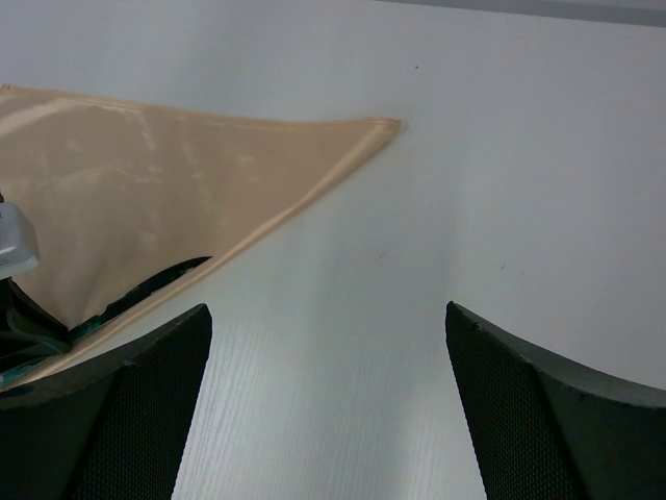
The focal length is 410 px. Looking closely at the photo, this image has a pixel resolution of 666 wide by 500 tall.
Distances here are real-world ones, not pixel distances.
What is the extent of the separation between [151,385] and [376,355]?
0.881 feet

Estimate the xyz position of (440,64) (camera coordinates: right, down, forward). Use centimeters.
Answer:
(11.1, -19.0, 41.1)

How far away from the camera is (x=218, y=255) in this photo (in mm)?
385

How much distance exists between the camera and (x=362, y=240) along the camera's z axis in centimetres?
37.4

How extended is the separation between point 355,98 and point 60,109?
329mm

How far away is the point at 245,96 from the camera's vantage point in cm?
42.7

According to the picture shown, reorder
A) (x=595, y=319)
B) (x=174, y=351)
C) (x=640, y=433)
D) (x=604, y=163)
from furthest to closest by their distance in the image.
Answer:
(x=604, y=163), (x=595, y=319), (x=174, y=351), (x=640, y=433)

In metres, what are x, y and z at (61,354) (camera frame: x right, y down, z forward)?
(-0.252, 0.097, 0.377)

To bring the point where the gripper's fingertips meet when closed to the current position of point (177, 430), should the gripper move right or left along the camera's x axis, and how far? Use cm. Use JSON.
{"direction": "left", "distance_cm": 4.2}

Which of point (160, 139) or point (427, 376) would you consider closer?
point (427, 376)

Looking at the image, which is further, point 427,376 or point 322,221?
point 322,221

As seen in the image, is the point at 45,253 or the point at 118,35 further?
the point at 118,35

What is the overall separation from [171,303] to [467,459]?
290 millimetres

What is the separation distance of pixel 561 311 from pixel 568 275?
3.3 cm

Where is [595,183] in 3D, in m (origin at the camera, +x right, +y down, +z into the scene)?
(0.239, -0.061, 0.363)

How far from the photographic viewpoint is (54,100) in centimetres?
45.3

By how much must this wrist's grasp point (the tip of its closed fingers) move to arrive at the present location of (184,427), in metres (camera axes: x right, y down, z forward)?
(-0.042, 0.032, -0.029)

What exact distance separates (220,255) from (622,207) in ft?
1.201

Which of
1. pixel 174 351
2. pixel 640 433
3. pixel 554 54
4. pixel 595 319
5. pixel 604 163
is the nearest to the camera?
pixel 640 433

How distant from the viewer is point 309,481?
328 mm

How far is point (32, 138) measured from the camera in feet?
1.458

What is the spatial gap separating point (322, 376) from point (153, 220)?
22.5cm

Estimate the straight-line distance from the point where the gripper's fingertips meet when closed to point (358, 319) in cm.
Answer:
21.3

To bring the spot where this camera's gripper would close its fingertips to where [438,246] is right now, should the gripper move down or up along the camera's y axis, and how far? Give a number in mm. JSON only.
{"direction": "up", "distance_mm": 25}

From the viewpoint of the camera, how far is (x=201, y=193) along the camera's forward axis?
0.403m

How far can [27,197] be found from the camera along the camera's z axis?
42.7 centimetres

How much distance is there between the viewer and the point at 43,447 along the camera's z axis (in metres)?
0.062
